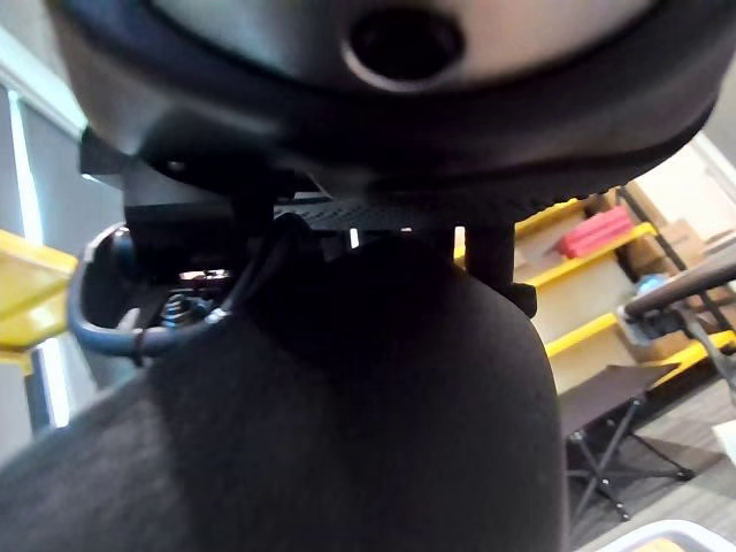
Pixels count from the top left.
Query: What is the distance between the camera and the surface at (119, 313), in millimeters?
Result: 85 millimeters
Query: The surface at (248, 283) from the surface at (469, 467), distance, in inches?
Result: 2.2 inches
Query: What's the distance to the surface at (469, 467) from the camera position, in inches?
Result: 2.4 inches
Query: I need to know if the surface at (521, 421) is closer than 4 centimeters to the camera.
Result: no
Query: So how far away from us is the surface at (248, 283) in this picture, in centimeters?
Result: 7.3 centimeters
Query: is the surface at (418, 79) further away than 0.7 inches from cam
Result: yes
